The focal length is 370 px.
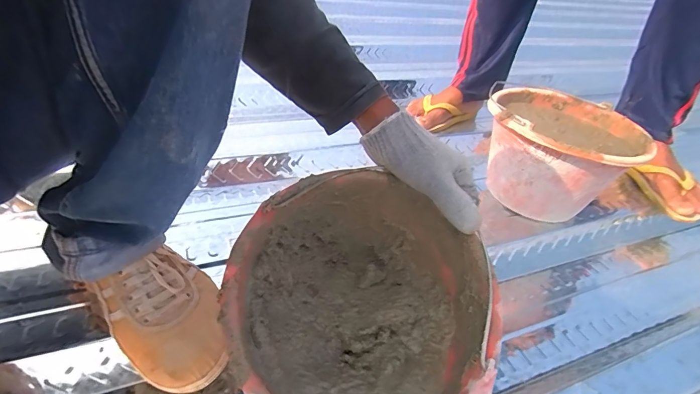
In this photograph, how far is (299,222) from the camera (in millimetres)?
388

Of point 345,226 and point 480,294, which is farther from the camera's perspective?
point 345,226

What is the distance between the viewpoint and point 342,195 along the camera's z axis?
39.9 centimetres

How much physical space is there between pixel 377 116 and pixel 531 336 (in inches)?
14.60

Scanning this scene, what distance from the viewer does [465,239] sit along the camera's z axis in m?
0.373

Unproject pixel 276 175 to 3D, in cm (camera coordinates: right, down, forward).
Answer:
(-14.2, -4.1, 72.1)

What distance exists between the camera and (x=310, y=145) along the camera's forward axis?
763 mm

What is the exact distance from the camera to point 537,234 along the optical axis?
61.4 cm

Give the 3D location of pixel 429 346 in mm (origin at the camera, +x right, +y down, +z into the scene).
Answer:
(77, 145, 362)

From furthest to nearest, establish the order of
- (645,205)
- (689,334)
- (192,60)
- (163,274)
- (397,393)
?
(645,205) → (689,334) → (163,274) → (397,393) → (192,60)

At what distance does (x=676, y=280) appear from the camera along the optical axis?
0.623 meters

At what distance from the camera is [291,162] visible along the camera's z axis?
73.5 cm

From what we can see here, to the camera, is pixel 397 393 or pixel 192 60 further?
pixel 397 393

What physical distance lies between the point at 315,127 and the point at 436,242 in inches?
19.31

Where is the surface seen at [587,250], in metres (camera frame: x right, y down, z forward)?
(0.409, 0.091, 0.643)

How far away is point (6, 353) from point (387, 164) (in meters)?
0.423

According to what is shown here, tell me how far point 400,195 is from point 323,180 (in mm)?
88

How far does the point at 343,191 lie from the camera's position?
15.57 inches

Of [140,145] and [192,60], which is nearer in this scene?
[192,60]

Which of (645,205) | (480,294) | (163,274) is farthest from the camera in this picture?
(645,205)

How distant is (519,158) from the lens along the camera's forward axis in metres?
0.593

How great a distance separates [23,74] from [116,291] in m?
0.204

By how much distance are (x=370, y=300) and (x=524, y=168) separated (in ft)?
1.172
